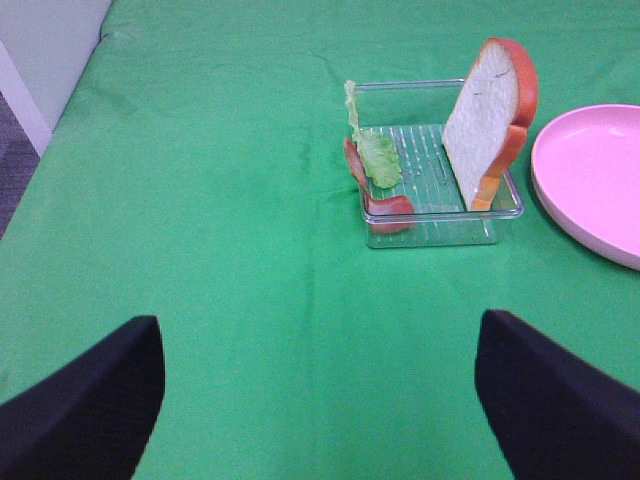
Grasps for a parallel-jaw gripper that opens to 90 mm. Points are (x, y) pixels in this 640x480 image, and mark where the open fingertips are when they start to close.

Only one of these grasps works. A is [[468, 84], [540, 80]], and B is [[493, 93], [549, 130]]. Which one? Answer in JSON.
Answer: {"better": "A", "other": "slips"}

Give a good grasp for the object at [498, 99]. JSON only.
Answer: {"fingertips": [[343, 220], [380, 213]]}

